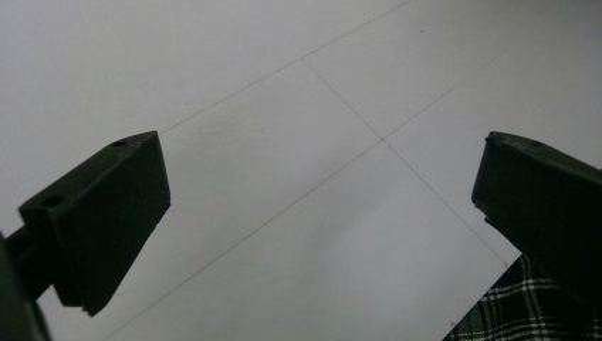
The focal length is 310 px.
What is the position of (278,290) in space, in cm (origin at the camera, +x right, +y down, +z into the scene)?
(-1.1, 6.5, 16.6)

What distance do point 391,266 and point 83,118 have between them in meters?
0.221

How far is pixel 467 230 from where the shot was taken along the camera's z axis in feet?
0.617

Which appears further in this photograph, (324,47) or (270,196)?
(324,47)

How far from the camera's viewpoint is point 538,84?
0.243 m

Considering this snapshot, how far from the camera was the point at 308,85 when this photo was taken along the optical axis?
0.230 meters

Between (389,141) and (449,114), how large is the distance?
0.054m

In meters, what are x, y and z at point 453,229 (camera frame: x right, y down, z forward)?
(0.095, 0.037, 0.188)

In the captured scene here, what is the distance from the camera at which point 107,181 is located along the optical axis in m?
0.064

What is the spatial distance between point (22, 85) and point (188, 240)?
0.170 meters

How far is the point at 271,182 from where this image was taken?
0.195 metres

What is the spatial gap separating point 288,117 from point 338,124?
0.035 m

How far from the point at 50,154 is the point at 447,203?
0.255 meters

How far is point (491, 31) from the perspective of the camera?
266 mm

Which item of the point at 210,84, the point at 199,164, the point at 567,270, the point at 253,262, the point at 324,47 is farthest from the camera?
the point at 324,47

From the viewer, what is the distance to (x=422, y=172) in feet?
0.668

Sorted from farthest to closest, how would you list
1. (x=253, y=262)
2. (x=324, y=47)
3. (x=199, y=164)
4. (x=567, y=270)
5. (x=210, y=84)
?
(x=324, y=47) > (x=210, y=84) > (x=199, y=164) > (x=253, y=262) > (x=567, y=270)

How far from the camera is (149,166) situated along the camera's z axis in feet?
0.261

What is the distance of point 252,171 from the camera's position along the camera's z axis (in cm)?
19.7

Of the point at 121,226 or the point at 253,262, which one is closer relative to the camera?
the point at 121,226

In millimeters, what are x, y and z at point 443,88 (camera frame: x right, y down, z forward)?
(111, -62, 235)

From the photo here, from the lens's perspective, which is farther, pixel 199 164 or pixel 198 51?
pixel 198 51

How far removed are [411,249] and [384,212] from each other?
2.6cm
